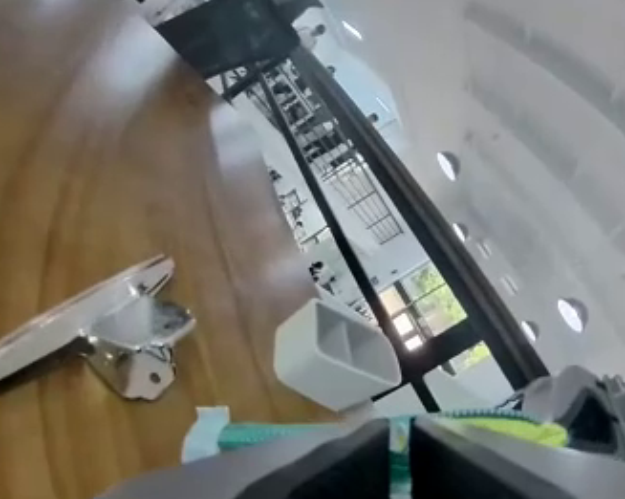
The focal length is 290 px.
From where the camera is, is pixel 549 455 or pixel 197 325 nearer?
pixel 549 455

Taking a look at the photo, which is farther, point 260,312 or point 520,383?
point 520,383

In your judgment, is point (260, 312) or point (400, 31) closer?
point (260, 312)

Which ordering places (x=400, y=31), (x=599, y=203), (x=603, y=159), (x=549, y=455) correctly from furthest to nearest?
1. (x=400, y=31)
2. (x=599, y=203)
3. (x=603, y=159)
4. (x=549, y=455)

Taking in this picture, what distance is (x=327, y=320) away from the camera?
354 millimetres

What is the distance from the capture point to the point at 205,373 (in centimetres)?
22.6

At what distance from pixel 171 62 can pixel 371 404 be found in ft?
2.456

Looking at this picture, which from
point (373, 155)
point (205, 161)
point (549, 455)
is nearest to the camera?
point (549, 455)

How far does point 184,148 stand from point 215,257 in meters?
0.189

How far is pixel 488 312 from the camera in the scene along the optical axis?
1.567 ft

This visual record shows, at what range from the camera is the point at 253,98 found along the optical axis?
433.1 centimetres

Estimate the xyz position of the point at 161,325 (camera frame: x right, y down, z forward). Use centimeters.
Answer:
(-9.5, 4.5, 17.5)

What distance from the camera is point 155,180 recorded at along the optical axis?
322 mm

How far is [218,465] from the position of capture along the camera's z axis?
6.9 centimetres

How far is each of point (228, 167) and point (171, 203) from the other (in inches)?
8.56

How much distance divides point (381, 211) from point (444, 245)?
5.532m

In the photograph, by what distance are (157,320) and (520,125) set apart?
502.4 centimetres

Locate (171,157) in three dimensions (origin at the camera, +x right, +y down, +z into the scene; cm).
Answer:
(-18.7, -11.9, 37.5)

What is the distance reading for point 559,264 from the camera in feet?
12.162

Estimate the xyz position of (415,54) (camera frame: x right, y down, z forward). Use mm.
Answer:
(1413, -3096, 3879)

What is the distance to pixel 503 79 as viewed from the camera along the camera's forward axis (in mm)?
3327

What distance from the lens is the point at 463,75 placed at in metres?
4.083

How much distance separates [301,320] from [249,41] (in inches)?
41.10
